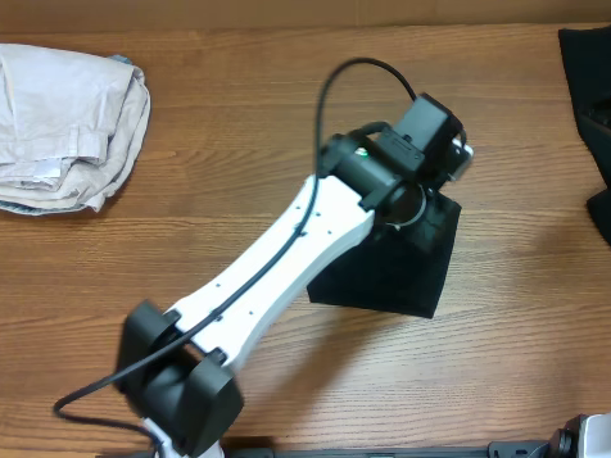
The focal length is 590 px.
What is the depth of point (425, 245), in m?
0.655
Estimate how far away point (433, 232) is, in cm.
65.4
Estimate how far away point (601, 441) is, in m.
0.641
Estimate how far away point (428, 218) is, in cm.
65.9
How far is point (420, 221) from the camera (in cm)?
66.1
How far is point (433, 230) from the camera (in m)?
0.655
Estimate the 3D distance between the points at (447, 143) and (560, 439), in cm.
40.1
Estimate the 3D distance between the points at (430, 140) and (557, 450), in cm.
42.4
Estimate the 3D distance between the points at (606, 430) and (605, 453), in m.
0.024
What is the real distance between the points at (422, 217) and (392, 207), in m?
0.165
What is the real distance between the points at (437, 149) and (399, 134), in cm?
4.4
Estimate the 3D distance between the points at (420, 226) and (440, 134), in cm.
13.0
